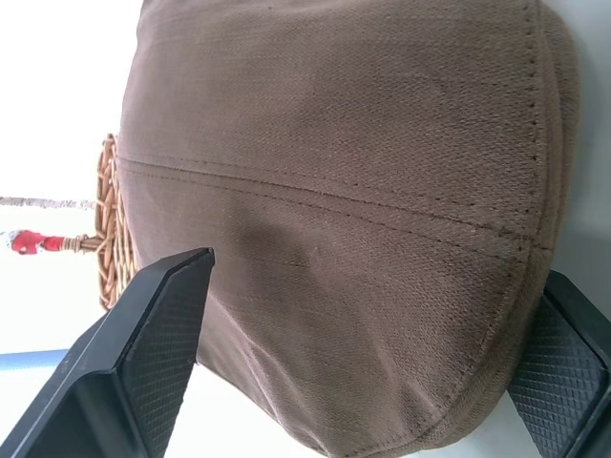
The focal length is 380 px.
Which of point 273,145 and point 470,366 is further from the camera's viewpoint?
point 273,145

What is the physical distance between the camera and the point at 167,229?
0.140 metres

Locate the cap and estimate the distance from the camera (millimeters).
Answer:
(334, 143), 83 millimeters

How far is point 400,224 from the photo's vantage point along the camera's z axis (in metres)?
0.072

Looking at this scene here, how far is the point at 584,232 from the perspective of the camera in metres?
0.070

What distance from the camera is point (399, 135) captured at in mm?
73

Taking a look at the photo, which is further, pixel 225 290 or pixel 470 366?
pixel 225 290

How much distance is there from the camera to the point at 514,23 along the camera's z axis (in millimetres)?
66

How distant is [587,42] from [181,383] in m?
0.102

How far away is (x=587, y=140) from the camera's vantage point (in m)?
0.064

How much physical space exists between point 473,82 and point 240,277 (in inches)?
3.20

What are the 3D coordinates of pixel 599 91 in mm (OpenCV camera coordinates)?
(49, -24, 62)

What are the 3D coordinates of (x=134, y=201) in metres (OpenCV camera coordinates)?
(-0.074, -0.013, 0.161)

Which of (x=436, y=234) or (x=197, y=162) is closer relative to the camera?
(x=436, y=234)

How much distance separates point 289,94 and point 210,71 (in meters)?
0.041

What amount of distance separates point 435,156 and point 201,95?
0.083m

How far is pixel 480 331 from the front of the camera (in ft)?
0.221

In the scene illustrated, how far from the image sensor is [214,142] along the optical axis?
0.115 metres
